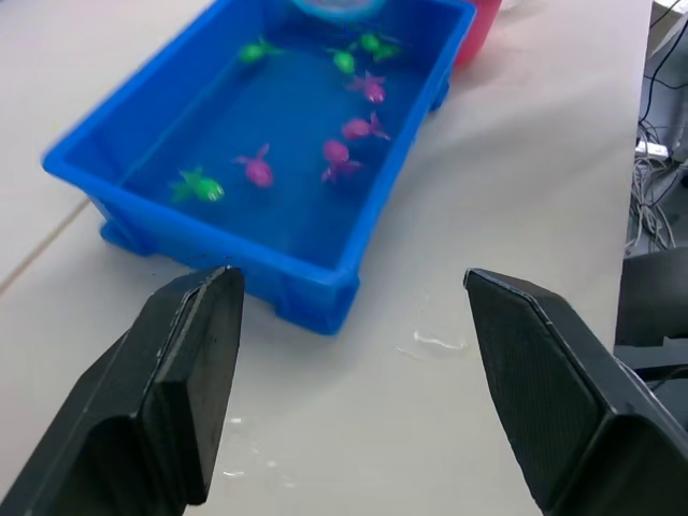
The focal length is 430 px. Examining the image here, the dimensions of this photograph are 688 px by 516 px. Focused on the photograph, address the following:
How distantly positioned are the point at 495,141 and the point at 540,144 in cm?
4.5

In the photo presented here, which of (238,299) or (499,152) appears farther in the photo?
(499,152)

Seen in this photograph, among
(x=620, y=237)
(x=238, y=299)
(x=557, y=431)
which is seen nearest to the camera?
(x=557, y=431)

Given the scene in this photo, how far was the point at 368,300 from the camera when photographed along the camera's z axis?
0.29m

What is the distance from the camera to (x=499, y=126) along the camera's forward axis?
403 mm

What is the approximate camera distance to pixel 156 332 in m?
0.06

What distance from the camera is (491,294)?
0.09m

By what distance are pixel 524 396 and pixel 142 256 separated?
27.1 centimetres

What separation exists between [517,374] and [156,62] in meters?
0.31

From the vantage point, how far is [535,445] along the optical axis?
0.07 m

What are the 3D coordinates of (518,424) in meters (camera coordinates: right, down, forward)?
(0.031, 0.029, 0.074)

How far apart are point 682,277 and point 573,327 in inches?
19.21

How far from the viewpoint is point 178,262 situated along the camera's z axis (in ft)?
0.92

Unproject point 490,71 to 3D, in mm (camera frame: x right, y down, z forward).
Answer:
(157, -196, 447)

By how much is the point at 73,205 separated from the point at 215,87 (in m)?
0.14

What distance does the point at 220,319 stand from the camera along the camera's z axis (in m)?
0.08

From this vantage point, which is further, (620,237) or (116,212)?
(620,237)

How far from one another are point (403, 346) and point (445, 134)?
0.687ft

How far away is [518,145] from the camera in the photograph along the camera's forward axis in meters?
0.39

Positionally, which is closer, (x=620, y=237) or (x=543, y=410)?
(x=543, y=410)

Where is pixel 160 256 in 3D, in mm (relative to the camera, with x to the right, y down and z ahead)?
(-123, 0, 284)

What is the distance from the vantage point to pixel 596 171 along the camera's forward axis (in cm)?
38.5

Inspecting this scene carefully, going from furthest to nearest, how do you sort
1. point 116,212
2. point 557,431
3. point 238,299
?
point 116,212 > point 238,299 > point 557,431
